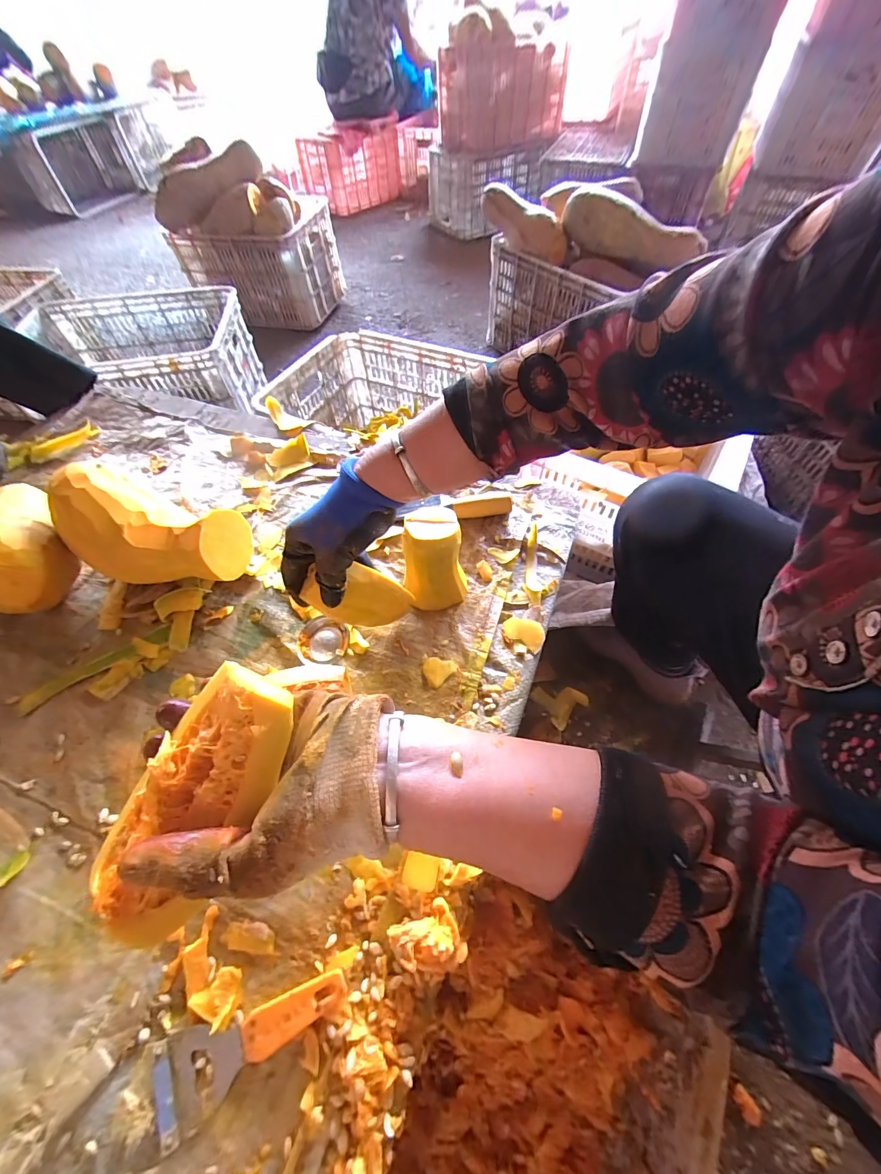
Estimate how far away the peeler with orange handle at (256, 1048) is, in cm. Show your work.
Edges: (158, 1140), (343, 975)
Physical span ~ 18.5 cm
Span in the image = sqrt((343 - 158)**2 + (1140 - 975)**2) = 248 px
Focal length ~ 400 px
Distance = focal length * physical span / span in the image = 400 * 18.5 / 248 = 29.8 cm
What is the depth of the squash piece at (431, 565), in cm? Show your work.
Edges: (427, 506), (438, 611)
Physical span ~ 12.6 cm
Span in the image = sqrt((438 - 427)**2 + (611 - 506)**2) = 106 px
Distance = focal length * physical span / span in the image = 400 * 12.6 / 106 = 47.5 cm
